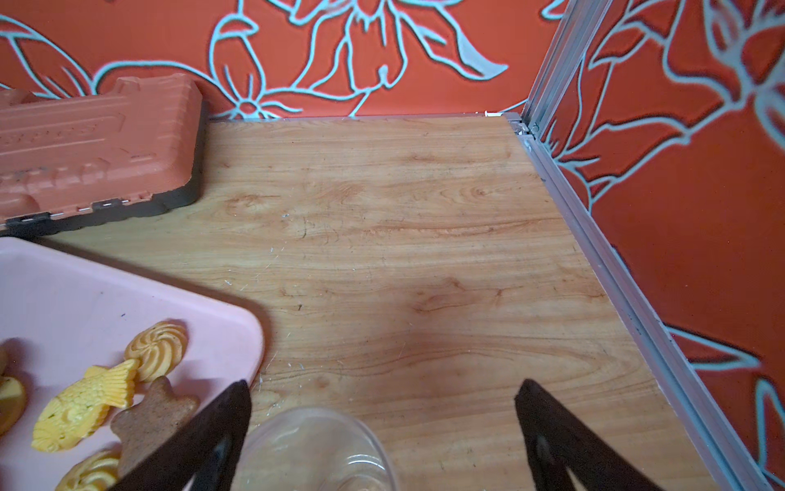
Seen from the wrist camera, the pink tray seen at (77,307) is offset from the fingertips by 26.2 centimeters to the left.
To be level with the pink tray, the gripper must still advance 11.9 centimeters.
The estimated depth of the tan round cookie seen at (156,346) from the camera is 20.3 centimeters.
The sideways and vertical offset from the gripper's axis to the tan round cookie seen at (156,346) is 16.9 centimeters to the left and 6.9 centimeters down.
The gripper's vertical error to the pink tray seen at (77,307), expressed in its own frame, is 6.5 centimeters down.
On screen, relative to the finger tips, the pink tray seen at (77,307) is higher.
